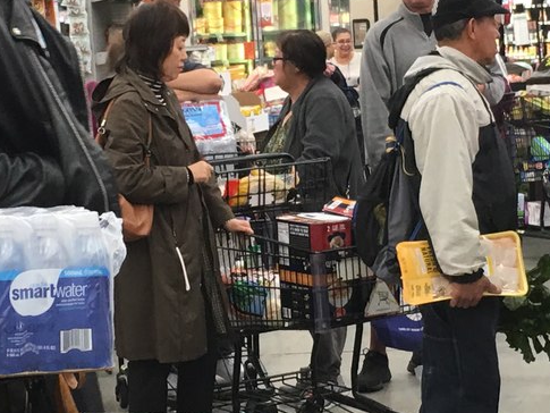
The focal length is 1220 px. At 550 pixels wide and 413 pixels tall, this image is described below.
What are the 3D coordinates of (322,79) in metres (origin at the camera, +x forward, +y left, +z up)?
(5.73, -0.22, 0.59)

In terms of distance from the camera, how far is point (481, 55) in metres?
3.80

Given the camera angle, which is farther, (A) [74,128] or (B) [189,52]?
(B) [189,52]

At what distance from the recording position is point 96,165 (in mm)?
2092

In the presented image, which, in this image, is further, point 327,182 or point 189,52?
point 189,52

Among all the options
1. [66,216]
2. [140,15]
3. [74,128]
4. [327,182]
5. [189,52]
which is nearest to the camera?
[66,216]

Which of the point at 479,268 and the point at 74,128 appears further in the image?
the point at 479,268

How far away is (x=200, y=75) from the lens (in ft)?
20.5

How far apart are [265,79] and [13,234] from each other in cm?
758

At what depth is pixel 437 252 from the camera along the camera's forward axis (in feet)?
11.7

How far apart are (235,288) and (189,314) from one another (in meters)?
0.47

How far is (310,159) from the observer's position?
17.2 ft

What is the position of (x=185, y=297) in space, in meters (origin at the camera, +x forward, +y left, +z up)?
(4.15, 0.30, -0.31)

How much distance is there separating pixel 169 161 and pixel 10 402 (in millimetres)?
2509

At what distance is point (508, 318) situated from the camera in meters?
4.14

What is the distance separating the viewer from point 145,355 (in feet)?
13.7

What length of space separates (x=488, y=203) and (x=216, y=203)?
1.06m

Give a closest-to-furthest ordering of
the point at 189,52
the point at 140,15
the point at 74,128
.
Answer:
the point at 74,128
the point at 140,15
the point at 189,52

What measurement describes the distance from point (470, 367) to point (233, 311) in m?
1.15

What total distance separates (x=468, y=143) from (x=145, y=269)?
1233 millimetres

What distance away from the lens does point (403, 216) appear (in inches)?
148

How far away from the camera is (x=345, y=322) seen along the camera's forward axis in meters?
4.43

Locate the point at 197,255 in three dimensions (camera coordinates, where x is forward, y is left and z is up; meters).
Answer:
(4.21, 0.27, -0.17)
